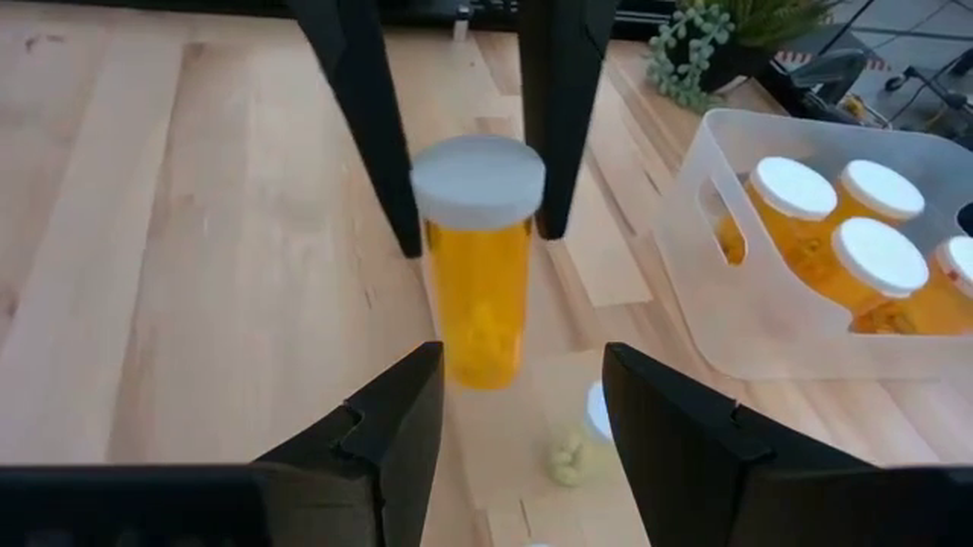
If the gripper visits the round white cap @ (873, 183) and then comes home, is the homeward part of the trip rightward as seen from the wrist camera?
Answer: No.
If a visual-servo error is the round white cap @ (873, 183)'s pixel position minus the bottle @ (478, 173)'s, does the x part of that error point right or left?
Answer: Right.
